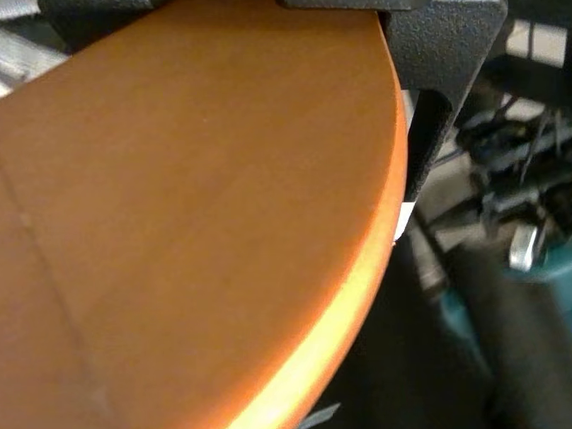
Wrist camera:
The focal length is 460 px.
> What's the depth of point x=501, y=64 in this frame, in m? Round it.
0.36
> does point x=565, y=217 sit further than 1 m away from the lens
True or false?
false
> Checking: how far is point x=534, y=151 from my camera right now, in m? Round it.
0.57
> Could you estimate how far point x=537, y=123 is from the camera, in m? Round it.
0.57
